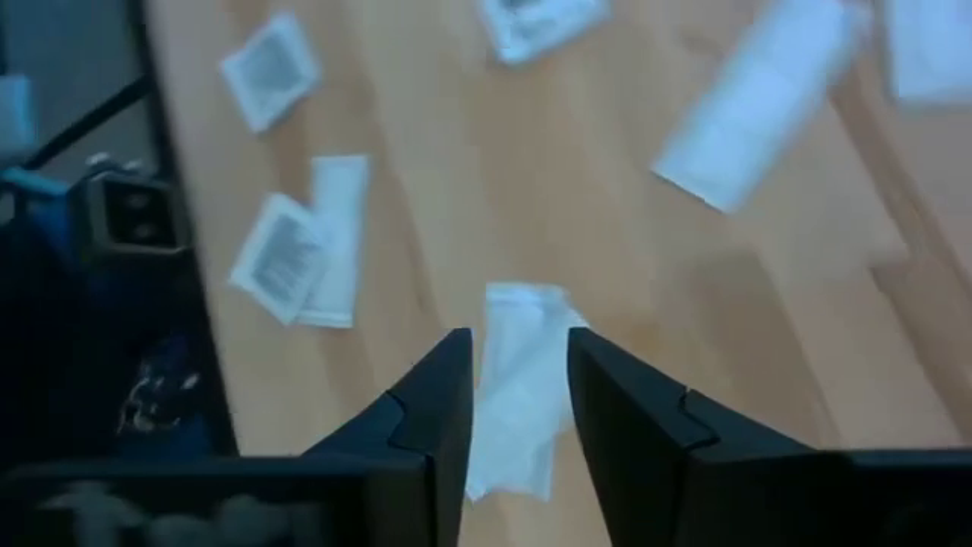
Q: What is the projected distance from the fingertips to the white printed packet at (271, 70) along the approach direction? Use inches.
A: 8
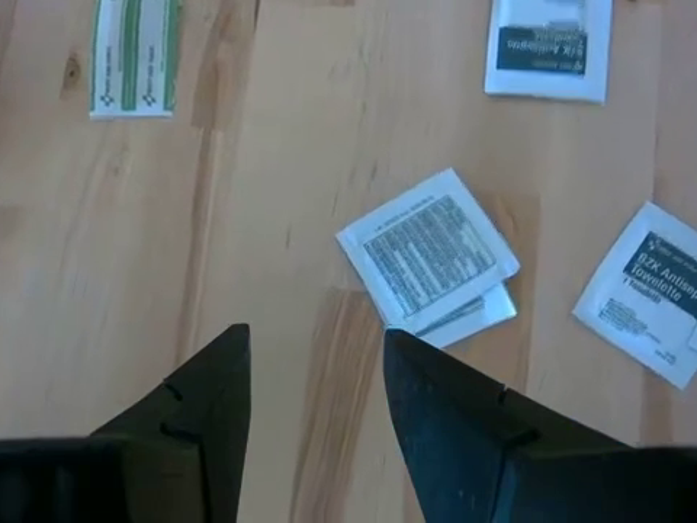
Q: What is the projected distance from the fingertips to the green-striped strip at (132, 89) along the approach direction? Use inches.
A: 5
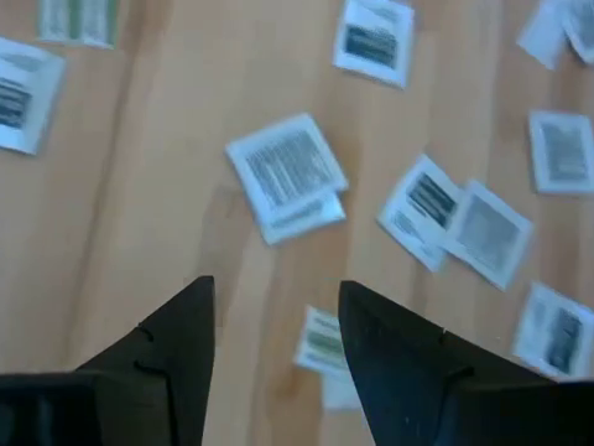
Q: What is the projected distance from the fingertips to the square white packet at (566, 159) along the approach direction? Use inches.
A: 7
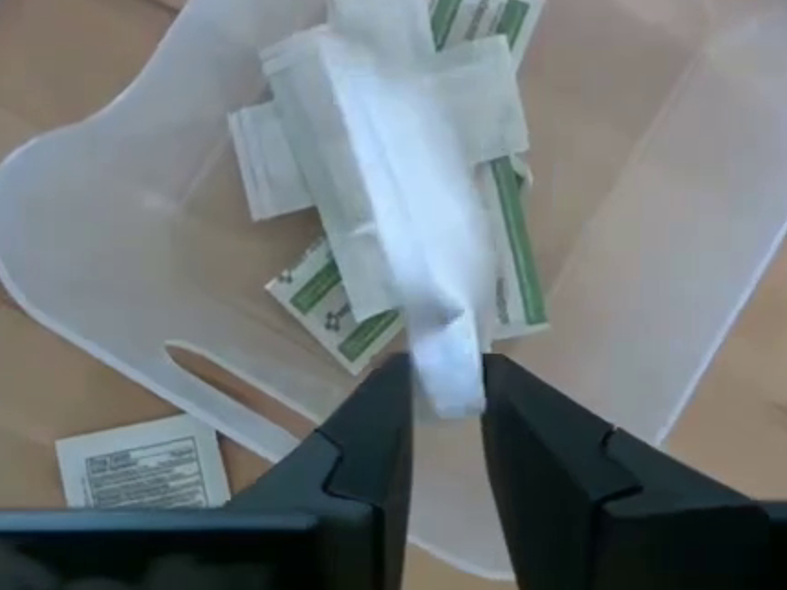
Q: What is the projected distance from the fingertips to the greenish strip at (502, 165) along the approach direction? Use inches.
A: 3
